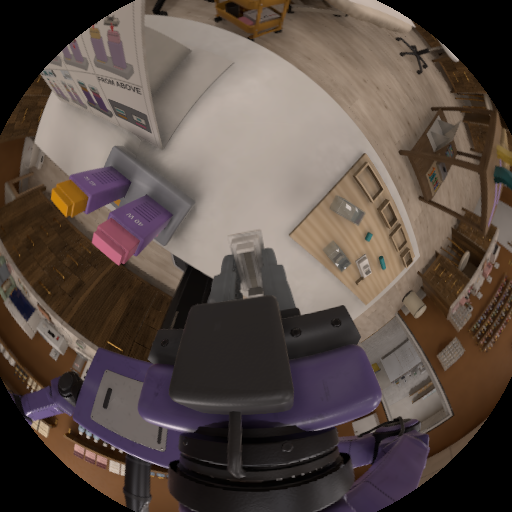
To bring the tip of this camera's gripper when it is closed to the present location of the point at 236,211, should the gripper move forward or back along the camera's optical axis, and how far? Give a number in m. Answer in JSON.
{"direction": "forward", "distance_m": 0.123}

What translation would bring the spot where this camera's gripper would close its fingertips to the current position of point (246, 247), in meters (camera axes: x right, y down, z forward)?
(-0.002, -0.014, -0.027)

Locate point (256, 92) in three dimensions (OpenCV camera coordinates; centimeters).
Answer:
(0.1, -25.4, 17.8)

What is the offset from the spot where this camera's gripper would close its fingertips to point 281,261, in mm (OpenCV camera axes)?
(56, 4, 180)

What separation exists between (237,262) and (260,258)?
2.0 cm

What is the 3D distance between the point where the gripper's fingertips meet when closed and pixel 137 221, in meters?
0.149

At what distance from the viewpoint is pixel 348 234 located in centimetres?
30.6

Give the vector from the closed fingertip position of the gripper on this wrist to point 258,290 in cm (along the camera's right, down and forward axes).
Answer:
(0.7, 2.5, 0.0)

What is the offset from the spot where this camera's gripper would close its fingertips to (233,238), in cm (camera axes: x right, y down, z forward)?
(-1.5, -2.3, -1.1)

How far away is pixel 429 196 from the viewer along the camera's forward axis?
0.925 meters

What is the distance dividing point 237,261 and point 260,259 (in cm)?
2.0

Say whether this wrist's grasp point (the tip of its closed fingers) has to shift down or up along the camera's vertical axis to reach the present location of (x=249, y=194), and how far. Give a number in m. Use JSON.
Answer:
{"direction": "up", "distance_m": 0.109}

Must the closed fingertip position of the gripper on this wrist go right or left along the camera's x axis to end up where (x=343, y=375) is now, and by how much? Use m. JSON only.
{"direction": "right", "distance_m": 0.034}

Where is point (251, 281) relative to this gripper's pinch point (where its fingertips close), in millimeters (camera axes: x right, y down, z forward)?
(1, 16, 0)

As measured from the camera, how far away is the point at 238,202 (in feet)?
0.898

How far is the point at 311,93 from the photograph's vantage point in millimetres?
177

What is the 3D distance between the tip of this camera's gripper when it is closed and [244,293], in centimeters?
23.3

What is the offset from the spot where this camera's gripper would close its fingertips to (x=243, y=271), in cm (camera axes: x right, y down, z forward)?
(-0.6, 0.6, -1.0)

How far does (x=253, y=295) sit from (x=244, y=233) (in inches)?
2.23

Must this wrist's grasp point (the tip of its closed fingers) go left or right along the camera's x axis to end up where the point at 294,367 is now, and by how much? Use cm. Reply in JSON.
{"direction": "right", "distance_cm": 1.8}
